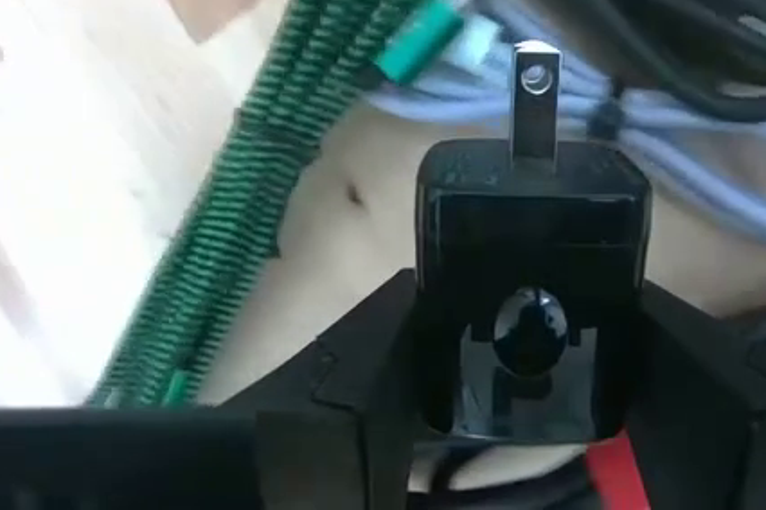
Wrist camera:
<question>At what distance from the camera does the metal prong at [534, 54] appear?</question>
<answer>Maybe 3 in.</answer>
